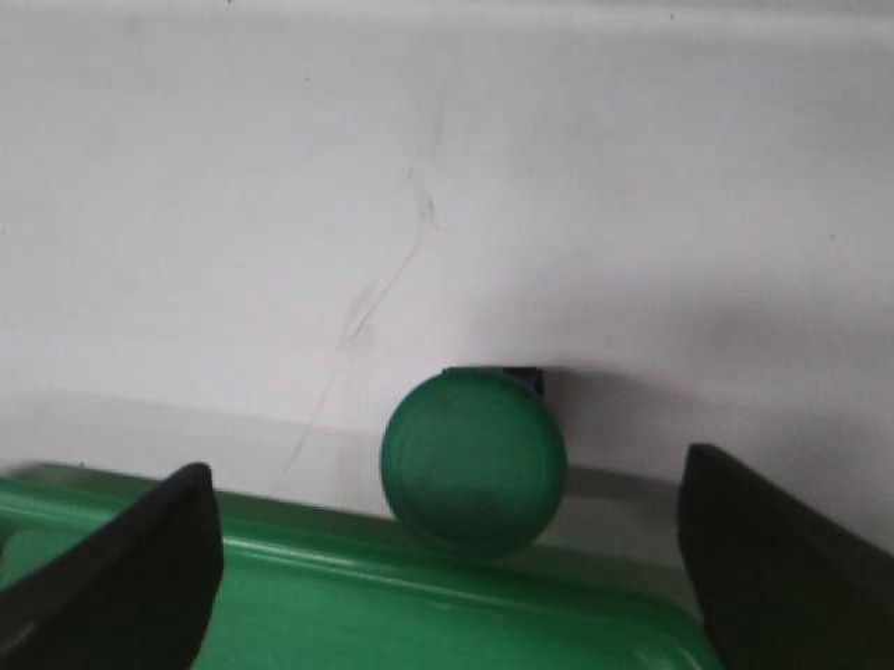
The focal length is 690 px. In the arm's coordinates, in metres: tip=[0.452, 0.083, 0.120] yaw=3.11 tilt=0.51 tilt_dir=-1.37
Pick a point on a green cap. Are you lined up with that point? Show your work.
Green cap: at (475, 461)
Where the gripper would land: (475, 490)
Error right in the image ≈ 0.000 m
Error up in the image ≈ 0.006 m
Image right, in the arm's axes = (cos(yaw), sin(yaw)) = (cos(3.11), sin(3.11)) = (-1.000, 0.032)
Image up, in the arm's axes = (-sin(yaw), cos(yaw)) = (-0.032, -1.000)
Move = error right × image right + error up × image up = 0.000 × (-1.000, 0.032) + 0.006 × (-0.032, -1.000) = (0.000, -0.006) m
Goal = tip + move = (0.452, 0.083) + (0.000, -0.006) = (0.452, 0.077) m
Distance to move = √(0.000² + (-0.006)²) = 0.006 m
Lined up (within 0.02 m)? 0.006 < 0.02, so yes
